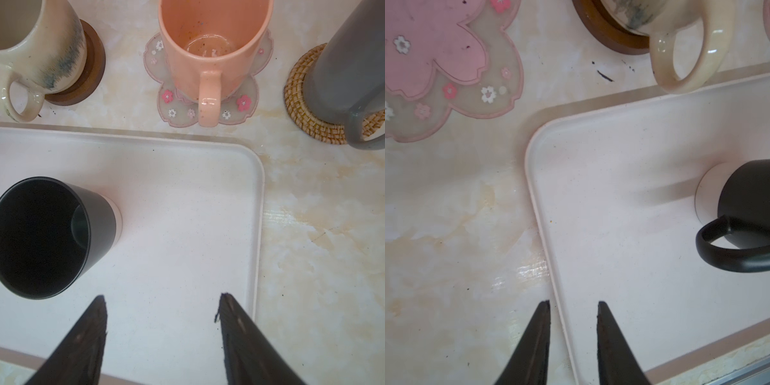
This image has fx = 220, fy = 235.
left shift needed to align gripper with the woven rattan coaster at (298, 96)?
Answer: Nope
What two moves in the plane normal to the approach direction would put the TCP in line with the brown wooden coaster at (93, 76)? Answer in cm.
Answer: left by 8.4, then up by 7.9
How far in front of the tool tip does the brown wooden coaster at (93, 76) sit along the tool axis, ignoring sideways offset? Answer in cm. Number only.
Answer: 24.2
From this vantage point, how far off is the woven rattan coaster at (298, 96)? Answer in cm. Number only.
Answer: 24.0
